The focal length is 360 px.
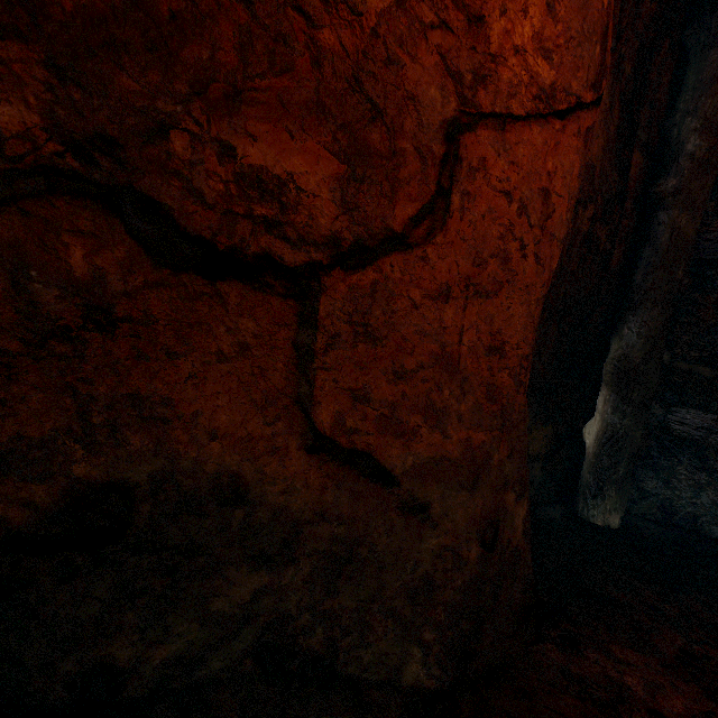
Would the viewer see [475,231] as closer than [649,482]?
Yes

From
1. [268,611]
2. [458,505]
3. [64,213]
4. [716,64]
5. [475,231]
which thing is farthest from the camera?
[716,64]

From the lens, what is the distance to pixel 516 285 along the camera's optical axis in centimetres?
159

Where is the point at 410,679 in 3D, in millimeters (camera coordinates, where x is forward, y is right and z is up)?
(1224, 174, -1092)

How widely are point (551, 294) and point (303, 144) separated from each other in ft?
7.12

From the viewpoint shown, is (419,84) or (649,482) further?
(649,482)

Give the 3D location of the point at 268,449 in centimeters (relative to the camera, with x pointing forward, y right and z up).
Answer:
(119, -30, -30)

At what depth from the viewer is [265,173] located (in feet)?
3.57

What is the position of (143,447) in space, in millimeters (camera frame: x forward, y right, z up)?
(1029, -619, -252)

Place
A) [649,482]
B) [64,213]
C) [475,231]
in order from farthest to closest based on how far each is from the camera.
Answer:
[649,482] > [475,231] > [64,213]

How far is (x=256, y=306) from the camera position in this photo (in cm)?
114

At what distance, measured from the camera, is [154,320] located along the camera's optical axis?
1014mm

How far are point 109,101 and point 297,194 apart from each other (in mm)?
505

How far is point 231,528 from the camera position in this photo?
1150 millimetres

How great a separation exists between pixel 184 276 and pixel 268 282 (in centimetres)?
24

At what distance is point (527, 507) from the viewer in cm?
155

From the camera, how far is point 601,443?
2898 mm

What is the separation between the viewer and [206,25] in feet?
2.96

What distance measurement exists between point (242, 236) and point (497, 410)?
122 centimetres

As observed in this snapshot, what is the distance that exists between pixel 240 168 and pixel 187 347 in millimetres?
549

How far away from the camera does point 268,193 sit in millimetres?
1110

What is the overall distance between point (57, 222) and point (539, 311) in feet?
6.17

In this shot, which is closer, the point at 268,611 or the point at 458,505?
the point at 268,611
